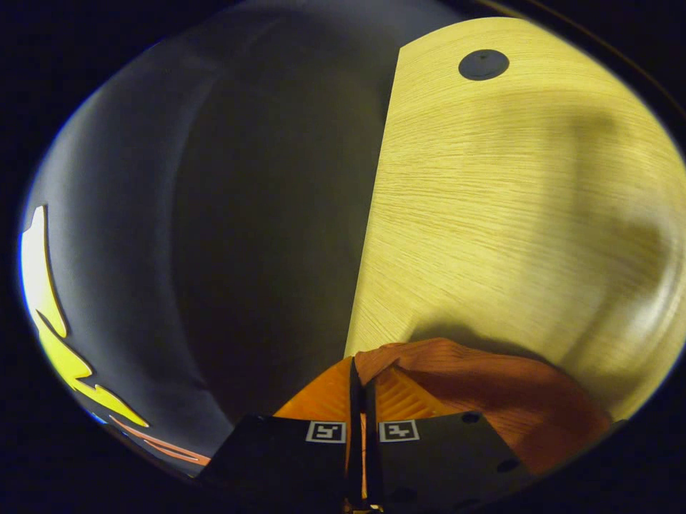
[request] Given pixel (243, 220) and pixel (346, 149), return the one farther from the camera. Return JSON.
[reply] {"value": "pixel (346, 149)"}
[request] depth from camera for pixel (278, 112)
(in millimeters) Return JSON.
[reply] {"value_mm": 193}
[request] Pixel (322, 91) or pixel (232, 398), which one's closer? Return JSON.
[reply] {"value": "pixel (322, 91)"}
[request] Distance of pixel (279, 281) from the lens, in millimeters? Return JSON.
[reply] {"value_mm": 253}
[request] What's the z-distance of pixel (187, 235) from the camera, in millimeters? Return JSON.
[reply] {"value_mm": 186}
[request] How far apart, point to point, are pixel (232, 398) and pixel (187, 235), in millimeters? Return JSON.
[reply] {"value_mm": 261}
